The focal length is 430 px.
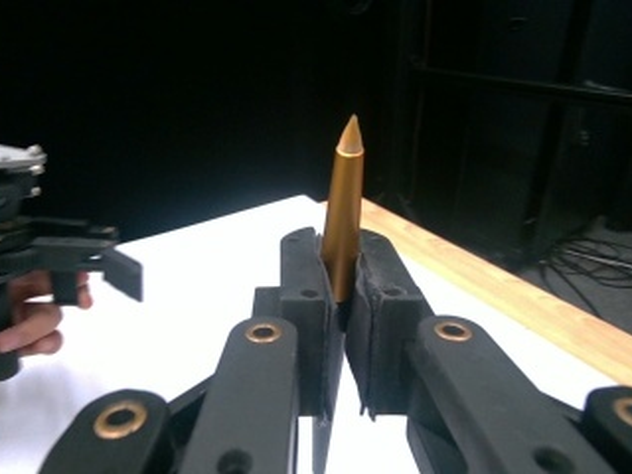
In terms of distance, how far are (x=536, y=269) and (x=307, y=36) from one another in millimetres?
1246

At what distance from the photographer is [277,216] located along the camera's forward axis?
633mm

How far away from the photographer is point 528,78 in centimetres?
131.7

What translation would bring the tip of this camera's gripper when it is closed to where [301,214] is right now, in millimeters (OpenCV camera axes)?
(-26, -40, 525)

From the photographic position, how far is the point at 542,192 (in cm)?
148.0

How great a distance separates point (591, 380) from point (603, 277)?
1.59 metres

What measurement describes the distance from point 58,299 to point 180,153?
837mm

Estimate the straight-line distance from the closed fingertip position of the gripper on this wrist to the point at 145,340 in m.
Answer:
0.34

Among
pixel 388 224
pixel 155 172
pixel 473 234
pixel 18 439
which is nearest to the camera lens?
pixel 18 439

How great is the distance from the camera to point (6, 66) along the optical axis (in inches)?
30.13

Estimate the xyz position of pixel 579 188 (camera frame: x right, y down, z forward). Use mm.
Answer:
(975, -180, 1637)

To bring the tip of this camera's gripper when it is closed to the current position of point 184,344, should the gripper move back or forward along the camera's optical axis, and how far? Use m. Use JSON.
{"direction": "forward", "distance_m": 0.285}

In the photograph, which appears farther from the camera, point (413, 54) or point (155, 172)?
point (413, 54)

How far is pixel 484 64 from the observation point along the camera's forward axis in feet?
4.28

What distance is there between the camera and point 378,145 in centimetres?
154.5

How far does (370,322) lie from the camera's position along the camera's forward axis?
0.08m

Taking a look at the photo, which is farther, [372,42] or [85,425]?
[372,42]

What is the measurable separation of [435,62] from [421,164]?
13.40 inches

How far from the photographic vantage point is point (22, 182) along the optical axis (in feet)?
0.89

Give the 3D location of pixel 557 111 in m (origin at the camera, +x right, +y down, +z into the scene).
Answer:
(0.740, -0.385, 1.350)

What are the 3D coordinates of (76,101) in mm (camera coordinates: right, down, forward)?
(-499, -281, 862)

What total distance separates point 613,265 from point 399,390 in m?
2.00

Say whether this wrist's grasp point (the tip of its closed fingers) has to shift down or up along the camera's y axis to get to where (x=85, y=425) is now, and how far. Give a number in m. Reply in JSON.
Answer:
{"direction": "down", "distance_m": 0.017}

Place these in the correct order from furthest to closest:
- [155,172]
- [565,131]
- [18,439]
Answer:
1. [565,131]
2. [155,172]
3. [18,439]

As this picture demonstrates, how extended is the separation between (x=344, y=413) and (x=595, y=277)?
67.39 inches

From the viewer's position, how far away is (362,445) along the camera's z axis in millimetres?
308

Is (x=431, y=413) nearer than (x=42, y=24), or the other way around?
(x=431, y=413)
